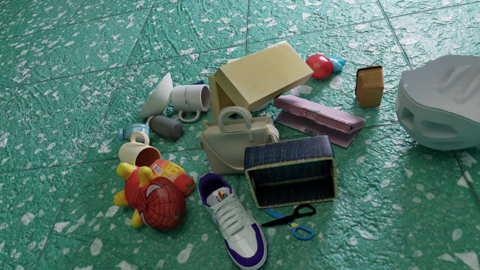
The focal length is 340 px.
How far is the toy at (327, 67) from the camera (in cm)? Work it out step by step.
Edge pixels: (305, 62), (345, 62)
True size ≈ 12.1 cm
Apparent size = 345 − 305 = 40 px
Depth = focal length × true size ÷ apparent size = 340 × 12.1 ÷ 40 = 102.8 cm
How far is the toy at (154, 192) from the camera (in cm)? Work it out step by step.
Edge pixels: (113, 198), (185, 198)
True size ≈ 17.1 cm
Apparent size = 185 − 113 = 72 px
Depth = focal length × true size ÷ apparent size = 340 × 17.1 ÷ 72 = 80.8 cm
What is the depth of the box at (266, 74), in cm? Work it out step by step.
Edge pixels: (212, 111), (312, 70)
True size ≈ 28.7 cm
Apparent size = √((312 − 212)² + (111 − 70)²) = 108 px
Depth = focal length × true size ÷ apparent size = 340 × 28.7 ÷ 108 = 90.4 cm
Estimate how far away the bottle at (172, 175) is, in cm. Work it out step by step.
Edge pixels: (153, 163), (194, 188)
True size ≈ 12.6 cm
Apparent size = √((194 − 153)² + (188 − 163)²) = 48 px
Depth = focal length × true size ÷ apparent size = 340 × 12.6 ÷ 48 = 89.2 cm
